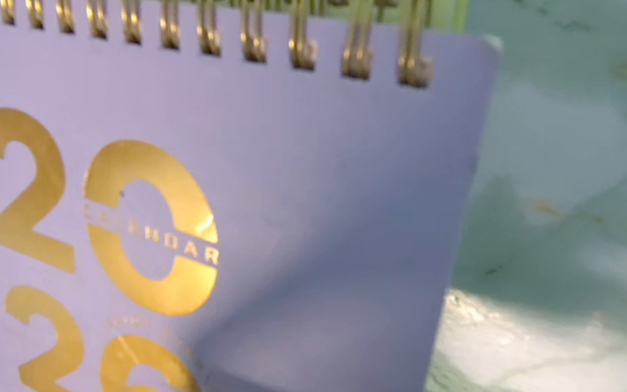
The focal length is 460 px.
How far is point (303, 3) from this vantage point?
7.1 cm

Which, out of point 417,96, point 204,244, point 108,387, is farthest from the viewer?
point 108,387

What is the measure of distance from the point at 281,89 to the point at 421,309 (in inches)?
1.59

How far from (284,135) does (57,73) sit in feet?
0.17

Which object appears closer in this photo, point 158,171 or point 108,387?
point 158,171

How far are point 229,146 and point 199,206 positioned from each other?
1.4 cm

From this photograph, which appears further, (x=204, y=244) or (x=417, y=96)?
(x=204, y=244)

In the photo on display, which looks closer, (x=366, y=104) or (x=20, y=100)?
(x=366, y=104)

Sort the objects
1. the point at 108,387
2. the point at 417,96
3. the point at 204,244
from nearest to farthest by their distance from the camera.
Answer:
1. the point at 417,96
2. the point at 204,244
3. the point at 108,387

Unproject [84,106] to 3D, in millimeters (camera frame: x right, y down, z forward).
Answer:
(-46, -17, 87)

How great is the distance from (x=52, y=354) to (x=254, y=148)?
0.09 metres

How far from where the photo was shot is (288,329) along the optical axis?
0.288 ft

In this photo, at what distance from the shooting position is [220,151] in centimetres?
8.0

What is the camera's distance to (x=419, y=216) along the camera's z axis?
0.240 feet

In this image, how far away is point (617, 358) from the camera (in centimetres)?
11.9

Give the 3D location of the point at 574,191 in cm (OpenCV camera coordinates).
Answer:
(5.9, -0.1, 11.2)

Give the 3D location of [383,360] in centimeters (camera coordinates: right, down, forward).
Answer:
(1.2, 2.7, 8.4)

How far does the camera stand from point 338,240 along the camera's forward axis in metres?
0.08

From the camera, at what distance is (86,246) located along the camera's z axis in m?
0.10

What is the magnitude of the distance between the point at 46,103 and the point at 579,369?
13.8 centimetres

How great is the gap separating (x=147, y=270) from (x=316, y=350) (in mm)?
39

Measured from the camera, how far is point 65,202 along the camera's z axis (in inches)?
3.83

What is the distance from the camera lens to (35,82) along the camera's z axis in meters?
0.09
